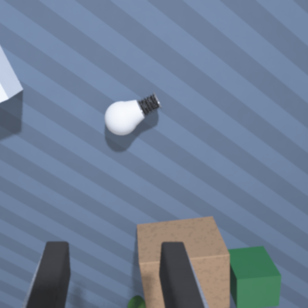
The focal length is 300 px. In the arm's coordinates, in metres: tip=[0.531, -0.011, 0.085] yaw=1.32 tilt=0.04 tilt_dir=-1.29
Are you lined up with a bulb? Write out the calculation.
Bulb: at (130, 113)
Spot straight below the gripper: (119, 157)
Offset right in the picture ~ 0.007 m
Offset up in the picture ~ 0.042 m
Picture right, in the arm's axes = (cos(yaw), sin(yaw)) = (cos(1.32), sin(1.32)) = (0.248, 0.969)
Picture up, in the arm's axes = (-sin(yaw), cos(yaw)) = (-0.969, 0.248)
Move = offset right * picture right + offset up * picture up = 0.007 * (0.248, 0.969) + 0.042 * (-0.969, 0.248) = (-0.039, 0.017) m
Goal = tip + move = (0.531, -0.011) + (-0.039, 0.017) = (0.492, 0.006) m
Distance to move = sqrt((-0.039)**2 + 0.017**2) = 0.043 m
Lined up (within 0.02 m)? 0.043 >= 0.02, so no
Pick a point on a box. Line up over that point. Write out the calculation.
Box: at (200, 253)
Spot straight below the gripper: (119, 157)
Offset right in the picture ~ 0.062 m
Offset up in the picture ~ -0.057 m
Picture right, in the arm's axes = (cos(yaw), sin(yaw)) = (cos(1.32), sin(1.32)) = (0.248, 0.969)
Picture up, in the arm's axes = (-sin(yaw), cos(yaw)) = (-0.969, 0.248)
Move = offset right * picture right + offset up * picture up = 0.062 * (0.248, 0.969) + (-0.057) * (-0.969, 0.248) = (0.071, 0.046) m
Goal = tip + move = (0.531, -0.011) + (0.071, 0.046) = (0.602, 0.035) m
Distance to move = sqrt(0.071**2 + 0.046**2) = 0.085 m
Lined up already (within 0.02 m)? 0.085 >= 0.02, so no
